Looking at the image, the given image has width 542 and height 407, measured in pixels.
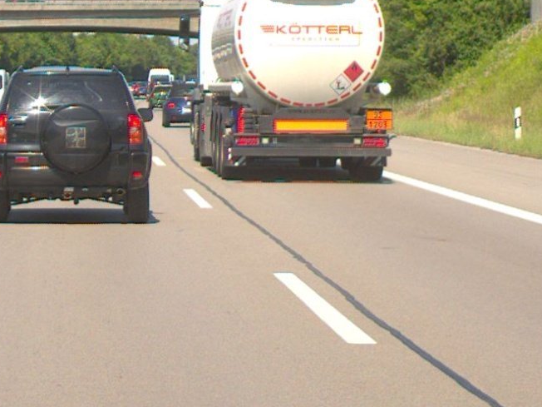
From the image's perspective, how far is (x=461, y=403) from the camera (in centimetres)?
1375

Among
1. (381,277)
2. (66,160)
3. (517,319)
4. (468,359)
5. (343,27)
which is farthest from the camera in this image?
(343,27)

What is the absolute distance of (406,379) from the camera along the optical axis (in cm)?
1476

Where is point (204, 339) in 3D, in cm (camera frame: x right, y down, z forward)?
(-40, 80, 1690)

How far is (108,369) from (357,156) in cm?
2732

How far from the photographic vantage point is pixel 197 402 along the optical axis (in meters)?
13.6

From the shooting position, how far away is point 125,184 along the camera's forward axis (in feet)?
93.8

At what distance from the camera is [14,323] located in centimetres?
1785

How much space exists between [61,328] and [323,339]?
169cm

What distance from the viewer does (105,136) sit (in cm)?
2834

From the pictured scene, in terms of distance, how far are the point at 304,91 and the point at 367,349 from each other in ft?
85.6

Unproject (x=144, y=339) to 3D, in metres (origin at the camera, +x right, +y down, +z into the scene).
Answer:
(-0.75, 0.79, 16.83)

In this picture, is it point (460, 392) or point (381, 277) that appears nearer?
point (460, 392)

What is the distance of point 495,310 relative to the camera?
1935cm

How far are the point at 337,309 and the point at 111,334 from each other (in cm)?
242

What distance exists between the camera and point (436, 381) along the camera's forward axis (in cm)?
1468

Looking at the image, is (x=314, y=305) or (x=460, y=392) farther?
(x=314, y=305)

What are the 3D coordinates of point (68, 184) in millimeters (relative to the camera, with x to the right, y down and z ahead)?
(-2038, -186, 28643)

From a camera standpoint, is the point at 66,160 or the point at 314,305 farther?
the point at 66,160

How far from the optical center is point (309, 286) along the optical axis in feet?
68.9

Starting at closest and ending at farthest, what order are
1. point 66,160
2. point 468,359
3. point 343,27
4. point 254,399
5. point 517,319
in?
point 254,399 < point 468,359 < point 517,319 < point 66,160 < point 343,27

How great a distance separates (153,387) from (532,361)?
2.55 metres

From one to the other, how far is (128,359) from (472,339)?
2523mm
